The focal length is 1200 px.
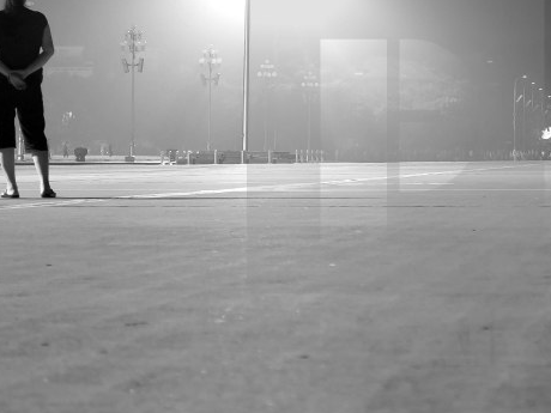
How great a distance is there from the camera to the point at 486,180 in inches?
683

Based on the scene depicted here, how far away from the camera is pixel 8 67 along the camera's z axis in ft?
34.5

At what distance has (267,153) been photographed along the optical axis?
60687 millimetres

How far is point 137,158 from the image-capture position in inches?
2896

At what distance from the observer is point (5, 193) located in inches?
441

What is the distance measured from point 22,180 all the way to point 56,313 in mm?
14365

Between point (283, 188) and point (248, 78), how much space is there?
3674 centimetres

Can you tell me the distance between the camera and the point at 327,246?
18.4 ft

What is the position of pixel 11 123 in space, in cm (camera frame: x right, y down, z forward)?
(-225, -72, 1058)

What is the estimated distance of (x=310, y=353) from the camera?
8.99ft

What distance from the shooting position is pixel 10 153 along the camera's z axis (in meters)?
10.6

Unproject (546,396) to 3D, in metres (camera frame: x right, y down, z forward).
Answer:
(0.50, 0.35, 2.22)

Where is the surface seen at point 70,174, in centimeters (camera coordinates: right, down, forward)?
(-403, -66, 2431)

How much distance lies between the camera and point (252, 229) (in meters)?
6.67

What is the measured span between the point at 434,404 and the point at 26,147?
29.9 ft

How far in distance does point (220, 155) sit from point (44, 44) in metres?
44.1
